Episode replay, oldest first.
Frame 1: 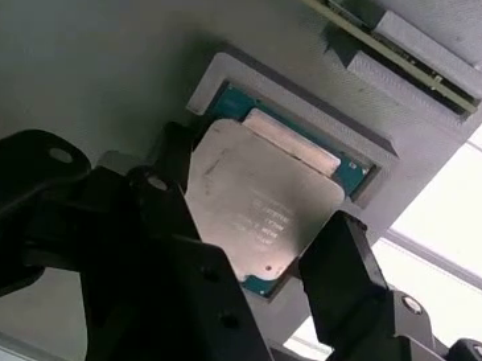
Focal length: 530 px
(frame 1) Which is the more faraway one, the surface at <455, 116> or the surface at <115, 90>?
The surface at <115, 90>
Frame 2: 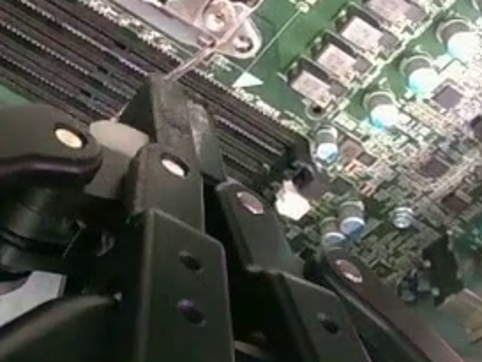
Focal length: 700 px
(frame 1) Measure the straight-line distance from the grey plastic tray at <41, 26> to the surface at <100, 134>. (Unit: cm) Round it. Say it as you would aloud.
Three centimetres
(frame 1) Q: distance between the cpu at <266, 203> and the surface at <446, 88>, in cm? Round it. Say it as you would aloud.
Six centimetres
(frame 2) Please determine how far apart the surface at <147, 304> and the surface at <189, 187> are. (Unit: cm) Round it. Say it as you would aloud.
Four centimetres
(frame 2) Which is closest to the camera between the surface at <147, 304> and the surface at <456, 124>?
The surface at <147, 304>
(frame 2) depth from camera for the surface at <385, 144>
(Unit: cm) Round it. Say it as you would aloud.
Twenty-three centimetres
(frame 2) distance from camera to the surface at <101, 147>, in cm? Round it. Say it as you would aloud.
Thirteen centimetres
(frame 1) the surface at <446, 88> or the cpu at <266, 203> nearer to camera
The surface at <446, 88>
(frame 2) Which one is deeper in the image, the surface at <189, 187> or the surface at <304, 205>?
The surface at <304, 205>
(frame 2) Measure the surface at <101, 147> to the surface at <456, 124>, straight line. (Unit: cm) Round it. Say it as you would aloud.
Fourteen centimetres
